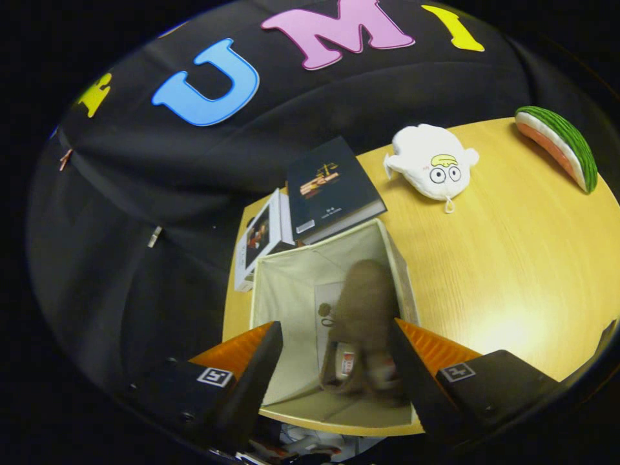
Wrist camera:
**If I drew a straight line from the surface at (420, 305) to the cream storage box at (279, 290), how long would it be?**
approx 24.1cm

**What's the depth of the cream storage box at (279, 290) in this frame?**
About 34.2cm.

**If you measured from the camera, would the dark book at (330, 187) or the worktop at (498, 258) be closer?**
The worktop is nearer the lens.

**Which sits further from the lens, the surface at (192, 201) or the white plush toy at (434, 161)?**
My answer is the surface at (192, 201).

